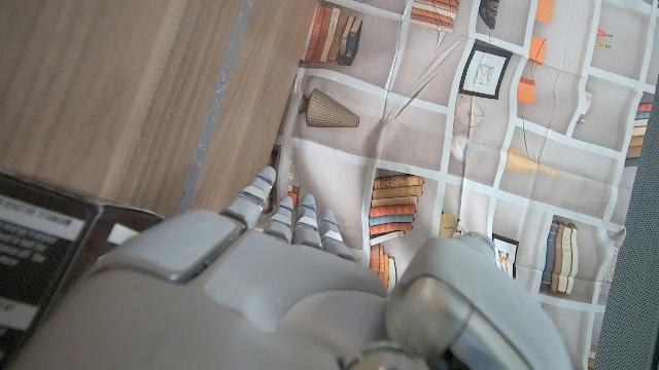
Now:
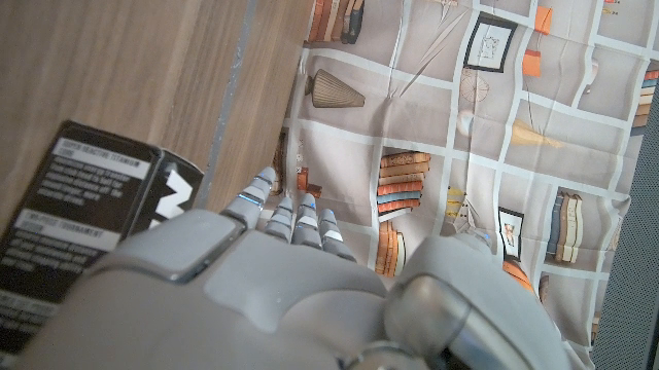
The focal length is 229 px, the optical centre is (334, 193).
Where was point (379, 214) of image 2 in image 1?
[370, 236]
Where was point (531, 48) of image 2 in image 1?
[526, 77]
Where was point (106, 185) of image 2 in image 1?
[27, 248]
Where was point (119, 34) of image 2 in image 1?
[69, 70]
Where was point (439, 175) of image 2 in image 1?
[432, 199]
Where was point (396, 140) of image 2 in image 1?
[390, 162]
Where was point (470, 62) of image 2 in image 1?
[465, 87]
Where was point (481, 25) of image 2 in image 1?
[476, 52]
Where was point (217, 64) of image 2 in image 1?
[197, 91]
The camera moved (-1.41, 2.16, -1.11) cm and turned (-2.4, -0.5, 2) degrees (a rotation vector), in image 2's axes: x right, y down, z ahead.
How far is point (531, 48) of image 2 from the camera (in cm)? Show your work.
In image 1: (526, 77)
Lens distortion: small, but non-square pixels can throw off triangulation
Depth ≈ 54.4 cm
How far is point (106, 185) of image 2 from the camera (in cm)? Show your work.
In image 1: (27, 248)
Lens distortion: small
With the camera's turn undone = (27, 248) rotated by (2.4, 0.5, -2) degrees = (37, 248)
Parallax in x = 37 − 106 = -69 px
Pixels from centre = 37 − 334 = -297 px
Depth = (focal length × move right − pixels from centre × move ahead) / parallax = (229 × (-1.41) − (-297) × (-1.11)) / (-69) = (-322.89 − 329.67) / (-69) = -652.56 / (-69) = 9.5 cm
